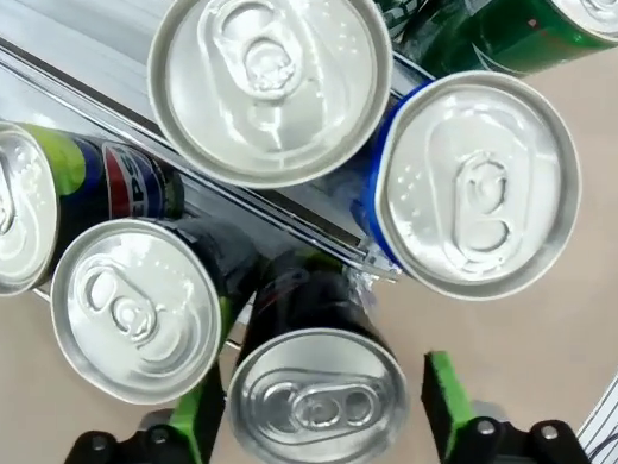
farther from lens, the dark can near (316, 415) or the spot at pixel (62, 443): the spot at pixel (62, 443)
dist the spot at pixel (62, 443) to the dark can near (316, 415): 0.256 metres
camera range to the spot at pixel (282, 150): 0.087 metres
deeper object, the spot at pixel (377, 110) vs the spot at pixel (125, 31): the spot at pixel (125, 31)
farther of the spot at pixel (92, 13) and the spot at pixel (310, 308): the spot at pixel (92, 13)
